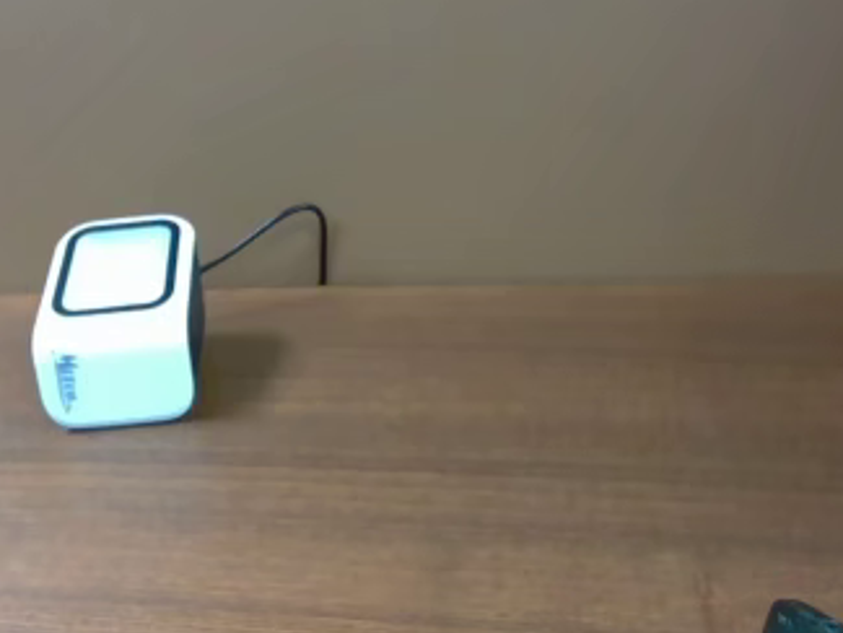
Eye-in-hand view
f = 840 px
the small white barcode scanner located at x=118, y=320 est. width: 9.4 cm
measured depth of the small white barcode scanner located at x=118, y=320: 47.2 cm
